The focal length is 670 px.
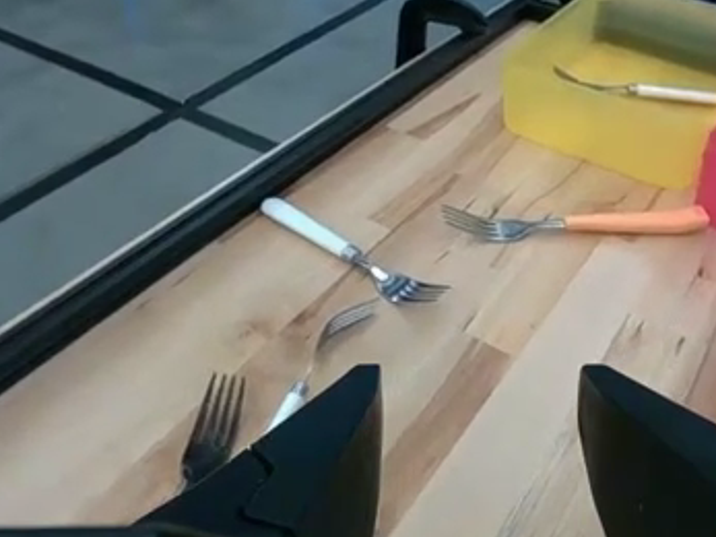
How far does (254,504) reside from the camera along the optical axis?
0.206ft

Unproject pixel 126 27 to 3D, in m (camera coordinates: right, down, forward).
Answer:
(-0.878, -0.918, 2.647)

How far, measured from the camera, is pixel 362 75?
2.36 m

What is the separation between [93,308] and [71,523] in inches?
5.53

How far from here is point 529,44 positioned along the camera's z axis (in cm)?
58.9

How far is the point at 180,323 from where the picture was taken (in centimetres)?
42.8

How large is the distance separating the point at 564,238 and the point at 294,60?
2.14 meters

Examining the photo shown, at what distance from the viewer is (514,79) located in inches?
21.70

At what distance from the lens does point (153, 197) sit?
1880mm

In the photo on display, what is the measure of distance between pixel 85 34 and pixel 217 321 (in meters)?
2.53

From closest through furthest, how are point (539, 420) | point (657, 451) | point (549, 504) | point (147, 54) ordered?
point (657, 451)
point (549, 504)
point (539, 420)
point (147, 54)

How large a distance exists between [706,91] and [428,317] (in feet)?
1.40

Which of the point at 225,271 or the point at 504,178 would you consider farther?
the point at 504,178

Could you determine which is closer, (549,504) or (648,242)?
(549,504)

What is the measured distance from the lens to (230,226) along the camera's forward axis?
49.3 cm

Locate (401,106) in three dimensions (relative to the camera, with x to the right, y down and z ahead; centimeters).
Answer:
(4.1, -14.9, 61.7)

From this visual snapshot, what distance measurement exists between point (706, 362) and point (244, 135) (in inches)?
72.69

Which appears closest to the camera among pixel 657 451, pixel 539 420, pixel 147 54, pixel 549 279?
pixel 657 451

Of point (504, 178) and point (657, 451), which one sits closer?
point (657, 451)

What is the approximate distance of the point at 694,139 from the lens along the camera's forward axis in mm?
489

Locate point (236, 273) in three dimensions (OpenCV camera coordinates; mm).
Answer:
(-81, 4, 460)

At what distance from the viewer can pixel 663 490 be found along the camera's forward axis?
2.87 inches

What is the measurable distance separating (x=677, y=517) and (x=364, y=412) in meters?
0.04
